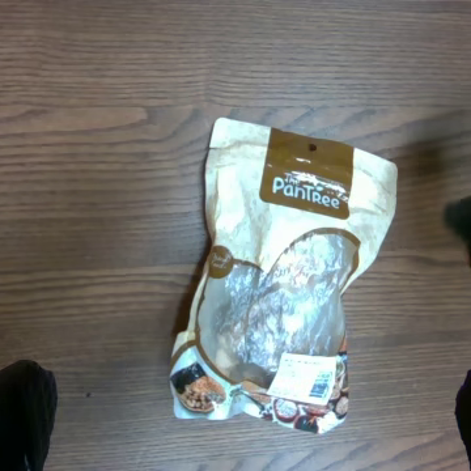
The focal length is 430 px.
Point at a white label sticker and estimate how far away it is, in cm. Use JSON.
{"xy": [305, 378], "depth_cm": 31.2}
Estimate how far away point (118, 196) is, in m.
0.325
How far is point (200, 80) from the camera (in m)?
0.332
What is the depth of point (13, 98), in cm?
31.2
